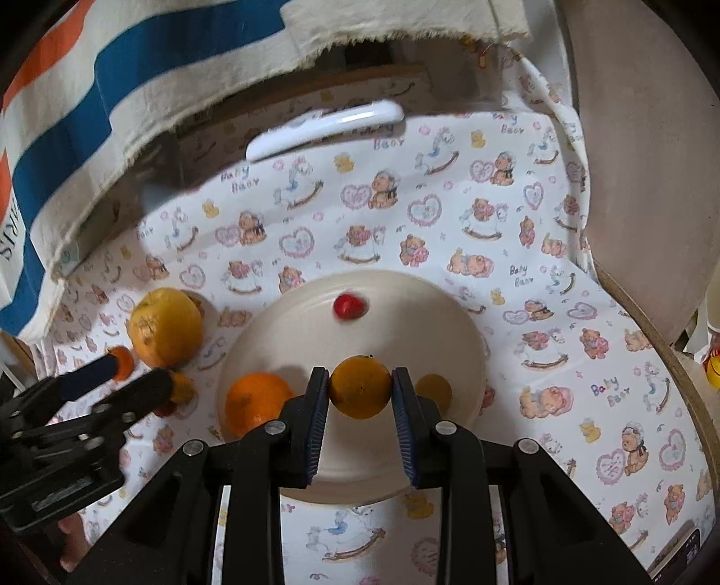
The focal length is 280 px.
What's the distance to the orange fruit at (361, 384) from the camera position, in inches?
roughly 4 inches
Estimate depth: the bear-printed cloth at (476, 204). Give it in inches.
roughly 10 inches
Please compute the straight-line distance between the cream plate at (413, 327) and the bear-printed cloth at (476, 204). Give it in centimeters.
roughly 15 centimeters
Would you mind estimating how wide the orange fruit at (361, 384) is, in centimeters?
roughly 3 centimeters
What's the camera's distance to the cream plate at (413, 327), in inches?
roughly 8 inches
